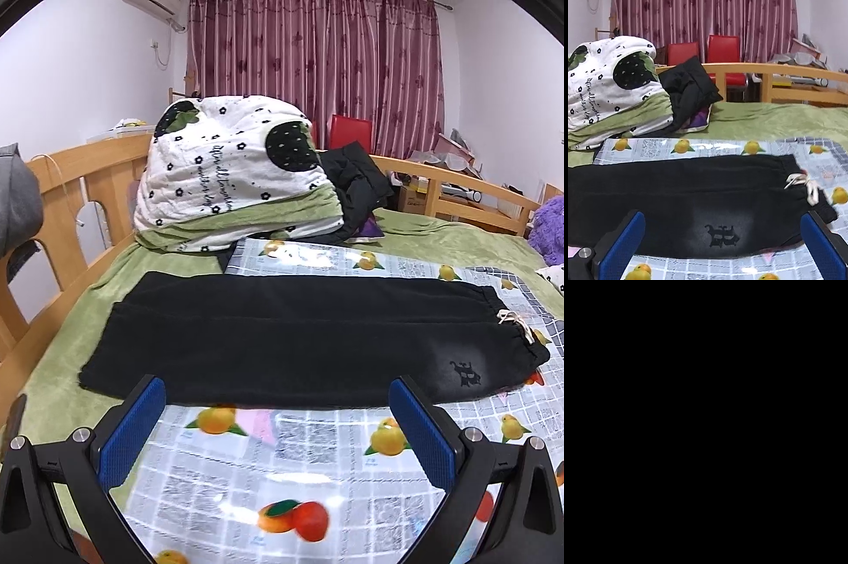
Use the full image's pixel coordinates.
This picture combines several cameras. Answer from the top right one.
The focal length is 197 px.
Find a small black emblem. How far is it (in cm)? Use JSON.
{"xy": [722, 235], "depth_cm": 38.5}
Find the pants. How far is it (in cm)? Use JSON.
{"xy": [662, 199], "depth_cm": 46.5}
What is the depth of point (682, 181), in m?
0.548
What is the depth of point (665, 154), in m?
0.673
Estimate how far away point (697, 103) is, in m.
0.819
